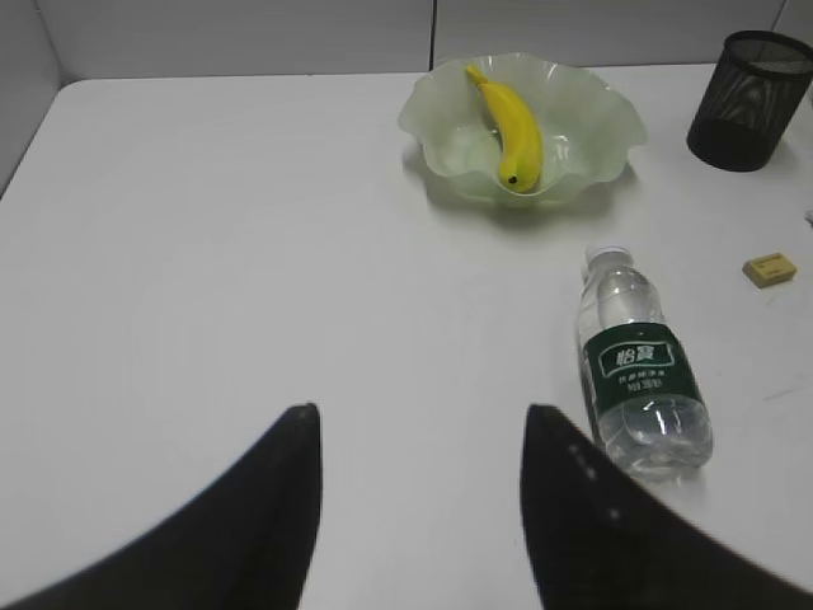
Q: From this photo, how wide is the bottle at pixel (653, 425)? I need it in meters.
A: Approx. 0.060 meters
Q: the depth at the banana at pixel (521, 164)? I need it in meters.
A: Approx. 0.497 meters
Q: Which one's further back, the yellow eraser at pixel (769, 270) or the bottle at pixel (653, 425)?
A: The yellow eraser
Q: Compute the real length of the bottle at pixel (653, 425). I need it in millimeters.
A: Approx. 166 millimeters
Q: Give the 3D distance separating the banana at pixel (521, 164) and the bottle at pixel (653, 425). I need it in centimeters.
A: Approx. 23.1 centimeters
